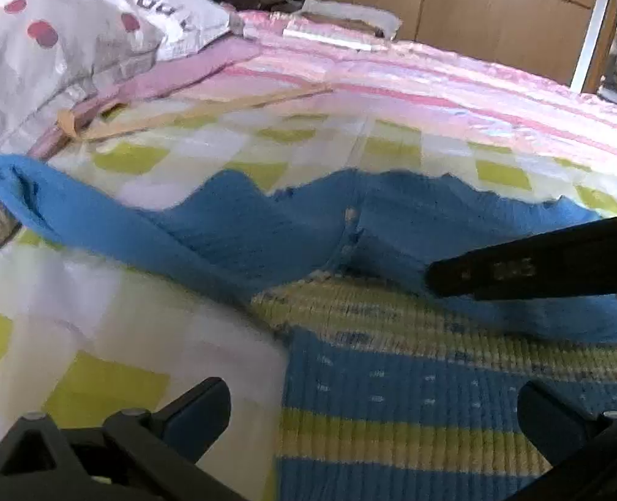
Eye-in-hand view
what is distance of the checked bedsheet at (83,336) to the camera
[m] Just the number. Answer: 0.217
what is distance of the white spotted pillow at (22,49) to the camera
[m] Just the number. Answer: 0.353
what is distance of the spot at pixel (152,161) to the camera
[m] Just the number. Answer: 0.375
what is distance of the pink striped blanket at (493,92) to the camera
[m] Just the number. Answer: 0.772
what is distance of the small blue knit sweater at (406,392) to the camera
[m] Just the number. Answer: 0.196
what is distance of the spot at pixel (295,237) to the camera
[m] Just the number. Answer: 0.266
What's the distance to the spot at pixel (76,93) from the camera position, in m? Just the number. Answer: 0.408
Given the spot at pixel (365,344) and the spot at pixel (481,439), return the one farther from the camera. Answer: spot at pixel (365,344)
